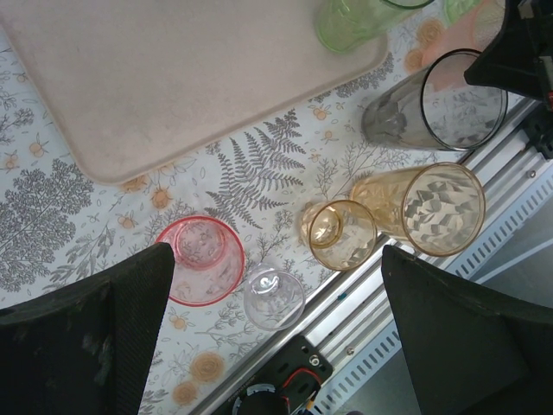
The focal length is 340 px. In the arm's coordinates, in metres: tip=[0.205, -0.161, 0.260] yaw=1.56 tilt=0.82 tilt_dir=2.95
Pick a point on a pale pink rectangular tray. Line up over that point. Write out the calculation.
Pale pink rectangular tray: pixel (143, 81)
Going straight down, the gripper lands at: (237, 211)
Offset right in the picture ≈ -0.102 m
Offset up in the picture ≈ 0.142 m
Picture right, in the arm's axes = (cos(yaw), sin(yaw)) = (cos(1.56), sin(1.56)) = (0.011, 1.000)
Picture up, in the arm's axes = (-sin(yaw), cos(yaw)) = (-1.000, 0.011)
Move = offset right × picture right + offset up × picture up = -0.102 × (0.011, 1.000) + 0.142 × (-1.000, 0.011) = (-0.143, -0.100) m
Target = tip + move = (0.205, -0.161) + (-0.143, -0.100) = (0.062, -0.261) m
Distance to move = √((-0.143)² + (-0.100)²) = 0.174 m
Lined up already (within 0.02 m)? 0.174 ≥ 0.02, so no
